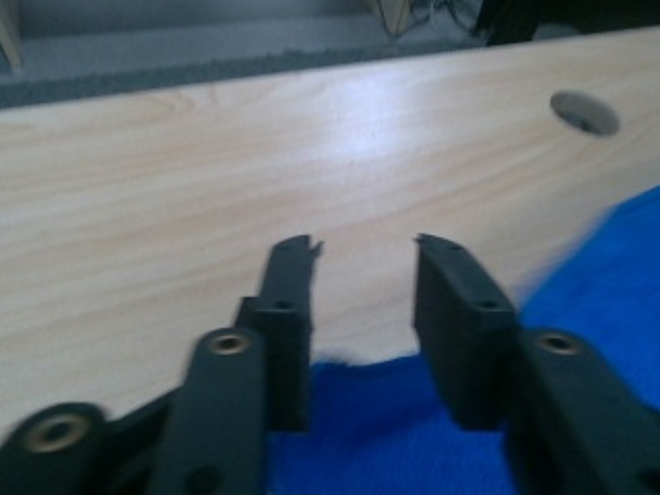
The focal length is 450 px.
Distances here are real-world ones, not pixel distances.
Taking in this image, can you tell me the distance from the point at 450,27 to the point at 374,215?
161.8 cm

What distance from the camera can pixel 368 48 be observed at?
1433 mm

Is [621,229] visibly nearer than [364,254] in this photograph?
No

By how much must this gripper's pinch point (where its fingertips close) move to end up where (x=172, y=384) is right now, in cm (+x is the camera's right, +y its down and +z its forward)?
(-6.4, 4.2, 4.7)

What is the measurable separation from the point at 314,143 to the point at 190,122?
69 mm

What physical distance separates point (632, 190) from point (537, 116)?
0.245 ft

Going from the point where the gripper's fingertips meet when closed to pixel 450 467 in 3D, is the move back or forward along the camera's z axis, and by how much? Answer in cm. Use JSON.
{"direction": "forward", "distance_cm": 4.3}

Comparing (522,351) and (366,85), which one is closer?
(522,351)

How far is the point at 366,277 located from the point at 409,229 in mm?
38

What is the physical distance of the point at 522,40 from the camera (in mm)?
1352

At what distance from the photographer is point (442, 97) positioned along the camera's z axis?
0.295 metres

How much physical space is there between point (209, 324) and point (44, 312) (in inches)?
2.49

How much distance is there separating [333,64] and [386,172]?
1216 mm

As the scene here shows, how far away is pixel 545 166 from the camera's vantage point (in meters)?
0.269

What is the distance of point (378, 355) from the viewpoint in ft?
0.590

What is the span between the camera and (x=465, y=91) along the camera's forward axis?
30.3 cm

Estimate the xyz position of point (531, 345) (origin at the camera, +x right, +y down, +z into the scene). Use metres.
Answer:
(0.031, 0.015, 0.070)

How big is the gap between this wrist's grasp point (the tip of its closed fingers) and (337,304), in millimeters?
79

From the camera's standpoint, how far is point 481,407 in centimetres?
7.8

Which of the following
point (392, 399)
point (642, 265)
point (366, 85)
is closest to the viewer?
point (392, 399)

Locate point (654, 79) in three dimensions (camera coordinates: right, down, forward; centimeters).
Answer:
(25.5, -13.2, 35.5)

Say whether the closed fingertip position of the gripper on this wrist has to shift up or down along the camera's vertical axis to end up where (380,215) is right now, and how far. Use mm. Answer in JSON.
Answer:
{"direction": "up", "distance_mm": 23}

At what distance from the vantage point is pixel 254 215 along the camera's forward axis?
213 mm

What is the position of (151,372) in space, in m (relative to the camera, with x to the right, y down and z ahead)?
(-0.066, 0.046, 0.162)

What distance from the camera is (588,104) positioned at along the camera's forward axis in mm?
320

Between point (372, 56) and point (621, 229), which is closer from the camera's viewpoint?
point (621, 229)

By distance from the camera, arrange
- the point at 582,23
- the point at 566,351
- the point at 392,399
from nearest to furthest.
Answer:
the point at 566,351 < the point at 392,399 < the point at 582,23
